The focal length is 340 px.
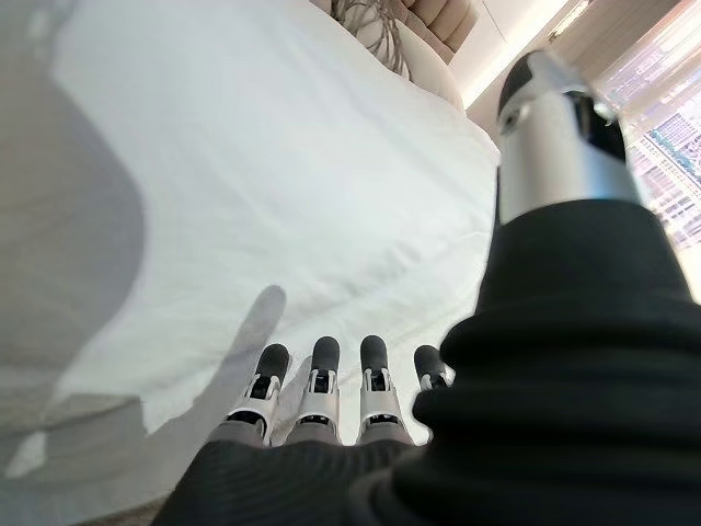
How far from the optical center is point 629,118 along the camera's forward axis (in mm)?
977

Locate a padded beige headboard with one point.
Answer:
[422, 22]
